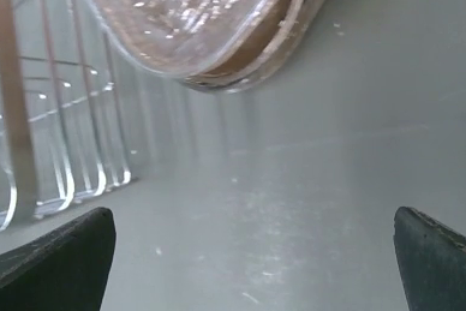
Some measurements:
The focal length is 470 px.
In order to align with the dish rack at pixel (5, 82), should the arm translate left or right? Left!
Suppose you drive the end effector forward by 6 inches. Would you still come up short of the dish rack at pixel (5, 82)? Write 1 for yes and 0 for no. 0
